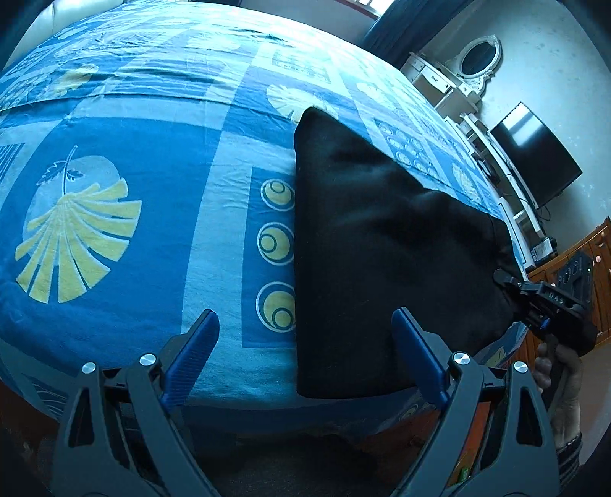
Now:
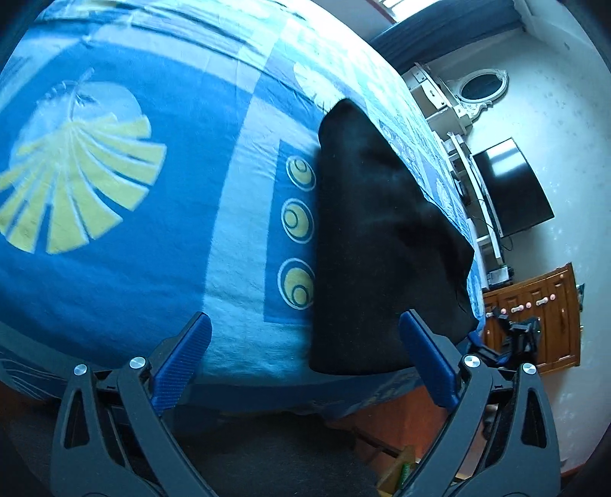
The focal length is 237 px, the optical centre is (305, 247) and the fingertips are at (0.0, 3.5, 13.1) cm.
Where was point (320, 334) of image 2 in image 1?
[302, 356]
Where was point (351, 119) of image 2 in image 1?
[316, 126]
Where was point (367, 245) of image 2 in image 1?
[345, 254]
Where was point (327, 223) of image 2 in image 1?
[303, 240]
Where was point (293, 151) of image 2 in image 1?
[268, 175]
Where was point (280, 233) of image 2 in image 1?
[256, 259]
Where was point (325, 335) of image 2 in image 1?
[312, 355]
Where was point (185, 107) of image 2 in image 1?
[156, 160]
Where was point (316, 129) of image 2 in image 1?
[293, 146]
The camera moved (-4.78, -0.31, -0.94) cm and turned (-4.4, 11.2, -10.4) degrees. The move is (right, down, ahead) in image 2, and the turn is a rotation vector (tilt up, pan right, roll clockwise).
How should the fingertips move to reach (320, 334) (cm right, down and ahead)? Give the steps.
Same point in image 1: (302, 356)
Lens distortion: small
Without the rotation = (302, 356) rotated by (4.4, -11.2, 10.4) degrees = (238, 331)
Disparity in x = 238 − 320 = -82 px
Pixels from centre = 238 − 305 = -67 px
Depth = (focal length × move right − pixels from centre × move ahead) / disparity = (237 × (-4.78) − (-67) × (-0.94)) / (-82) = (-1132.86 − 62.98) / (-82) = -1195.84 / (-82) = 14.6 cm
Right of the camera ≈ 1.0 cm
Down from the camera ≈ 5.6 cm
From the fingertips = (right, down, depth) − fingertips = (1.0, 5.6, 14.6) − (0.0, 3.5, 13.1) = (1.0, 2.1, 1.5) cm
Would closing now pinch that exact spot? no
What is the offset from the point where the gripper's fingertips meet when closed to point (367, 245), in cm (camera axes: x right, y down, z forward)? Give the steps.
Same point in image 1: (345, 254)
Lens distortion: small
Without the rotation = (345, 254) rotated by (4.4, -11.2, 10.4) degrees = (298, 239)
Disparity in x = 298 − 367 = -69 px
Pixels from centre = 298 − 305 = -7 px
Depth = (focal length × move right − pixels from centre × move ahead) / disparity = (237 × (-4.78) − (-7) × (-0.94)) / (-69) = (-1132.86 − 6.58) / (-69) = -1139.44 / (-69) = 16.5 cm
Right of the camera ≈ 4.5 cm
Down from the camera ≈ -0.1 cm
From the fingertips = (right, down, depth) − fingertips = (4.5, -0.1, 16.5) − (0.0, 3.5, 13.1) = (4.5, -3.6, 3.4) cm
Would closing now pinch that exact spot? no
